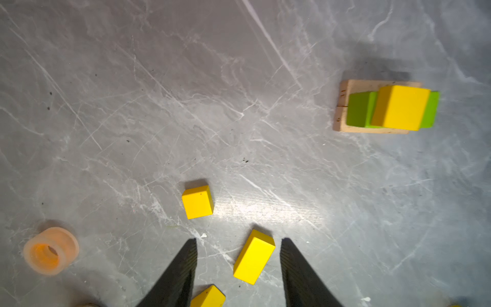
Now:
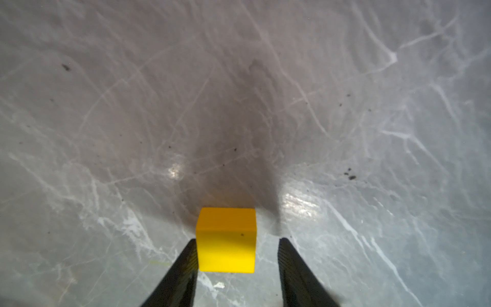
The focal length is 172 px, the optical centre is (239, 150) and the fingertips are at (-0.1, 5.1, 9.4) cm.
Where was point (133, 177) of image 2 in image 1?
[155, 180]
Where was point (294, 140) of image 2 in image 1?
[217, 150]
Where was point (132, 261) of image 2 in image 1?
[157, 228]
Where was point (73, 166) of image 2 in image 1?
[129, 180]
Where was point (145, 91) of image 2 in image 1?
[157, 143]
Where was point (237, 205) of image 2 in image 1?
[201, 185]
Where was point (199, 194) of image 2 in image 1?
[184, 183]
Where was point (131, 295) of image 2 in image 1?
[158, 253]
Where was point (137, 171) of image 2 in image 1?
[156, 177]
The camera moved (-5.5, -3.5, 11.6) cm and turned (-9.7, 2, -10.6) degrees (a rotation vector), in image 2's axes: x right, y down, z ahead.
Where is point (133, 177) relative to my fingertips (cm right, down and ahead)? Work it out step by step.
Same point in image 1: (155, 180)
Lens distortion: small
Corrected for the turn = (155, 180) rotated by (9.7, -2, 10.6) degrees = (147, 134)
Parallax in y = 134 − 177 = -43 px
Pixels from centre = 134 − 150 = -16 px
Depth = (focal length × move down − pixels from centre × move ahead) ÷ parallax = (172 × (-3.5) − (-16) × 11.6) ÷ (-43) = (-602 − (-185.6)) ÷ (-43) = -416.4 ÷ (-43) = 9.7 cm
Right of the camera = (x − centre x) × depth ÷ focal length = (133 − 239) × 9.7 ÷ 172 = -6.0 cm
Down from the camera = (y − centre y) × depth ÷ focal length = (177 − 150) × 9.7 ÷ 172 = 1.5 cm
From the fingertips = (right, down, depth) − fingertips = (-6.0, 1.5, 9.7) − (-0.1, 5.1, 9.4) = (-5.9, -3.6, 0.3) cm
If I closed now, would that point be between the fingertips? no
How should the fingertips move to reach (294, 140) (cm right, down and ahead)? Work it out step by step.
Same point in image 1: (217, 150)
Lens distortion: small
Corrected for the turn = (217, 150) rotated by (9.7, -2, 10.6) degrees = (214, 116)
Parallax in x = 214 − 294 = -80 px
Pixels from centre = 214 − 239 = -25 px
Depth = (focal length × move right − pixels from centre × move ahead) ÷ parallax = (172 × (-5.5) − (-25) × 11.6) ÷ (-80) = (-946 − (-290)) ÷ (-80) = -656 ÷ (-80) = 8.2 cm
Right of the camera = (x − centre x) × depth ÷ focal length = (294 − 239) × 8.2 ÷ 172 = 2.6 cm
Down from the camera = (y − centre y) × depth ÷ focal length = (140 − 150) × 8.2 ÷ 172 = -0.5 cm
From the fingertips = (right, down, depth) − fingertips = (2.6, -0.5, 8.2) − (-0.1, 5.1, 9.4) = (2.7, -5.6, -1.2) cm
If I closed now, would that point be between the fingertips? no
